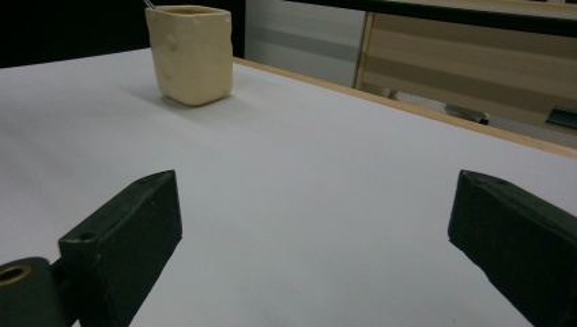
The distance from the camera to the distant cup at (193,55) is 343 mm.
Looking through the camera, pixel (521,299) is about 70 mm away.
From where the picture was taken, pixel (241,180) is about 255 mm away.
Along the camera's viewing axis, pixel (406,47) is 1345 mm out.
The distant cup at (193,55) lies at a distance from pixel (241,180) of about 179 mm.
